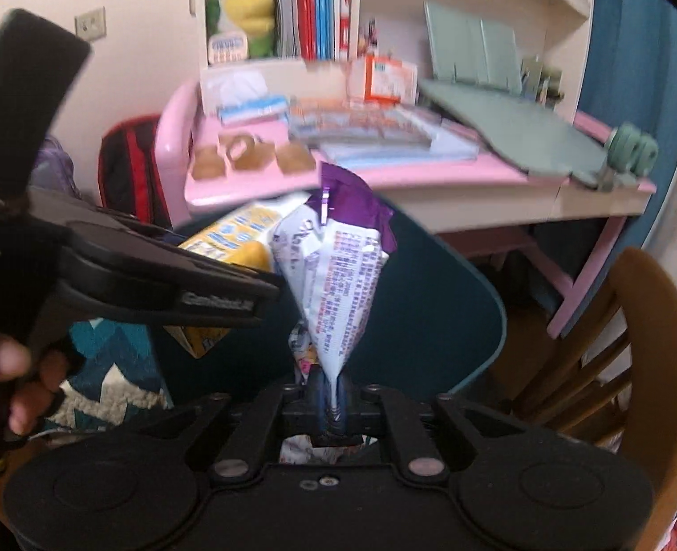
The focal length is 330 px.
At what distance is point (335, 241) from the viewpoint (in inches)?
4.63

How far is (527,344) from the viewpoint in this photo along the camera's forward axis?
1.093 m

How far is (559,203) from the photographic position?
1.576 feet

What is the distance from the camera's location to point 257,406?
0.082 meters

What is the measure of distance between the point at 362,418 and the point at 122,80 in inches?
34.69

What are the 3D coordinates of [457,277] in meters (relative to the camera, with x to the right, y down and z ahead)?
(0.094, 0.001, 0.251)

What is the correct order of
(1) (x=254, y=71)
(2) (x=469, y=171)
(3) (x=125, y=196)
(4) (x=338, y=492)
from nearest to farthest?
(4) (x=338, y=492) < (2) (x=469, y=171) < (1) (x=254, y=71) < (3) (x=125, y=196)

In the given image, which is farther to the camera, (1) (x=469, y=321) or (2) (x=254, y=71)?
(2) (x=254, y=71)

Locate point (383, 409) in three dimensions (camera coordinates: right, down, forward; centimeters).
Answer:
(1.2, 3.6, 8.6)

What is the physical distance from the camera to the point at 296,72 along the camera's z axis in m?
0.544

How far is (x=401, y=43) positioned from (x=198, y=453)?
3.099ft

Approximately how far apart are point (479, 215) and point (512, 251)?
102.4 centimetres

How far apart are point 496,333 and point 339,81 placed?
57.1 centimetres

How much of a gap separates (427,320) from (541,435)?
0.762 feet

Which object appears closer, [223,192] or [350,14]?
[223,192]

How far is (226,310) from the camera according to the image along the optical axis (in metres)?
0.119

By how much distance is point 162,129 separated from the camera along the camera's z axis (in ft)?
1.050

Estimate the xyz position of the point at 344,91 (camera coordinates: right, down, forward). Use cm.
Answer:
(1.4, -36.6, 59.0)

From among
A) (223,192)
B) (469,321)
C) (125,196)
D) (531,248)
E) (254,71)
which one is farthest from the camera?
(531,248)

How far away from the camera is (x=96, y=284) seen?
0.250ft

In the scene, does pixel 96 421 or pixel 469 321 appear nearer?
pixel 469 321

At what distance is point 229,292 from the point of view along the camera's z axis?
4.59 inches

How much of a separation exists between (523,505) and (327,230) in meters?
0.103
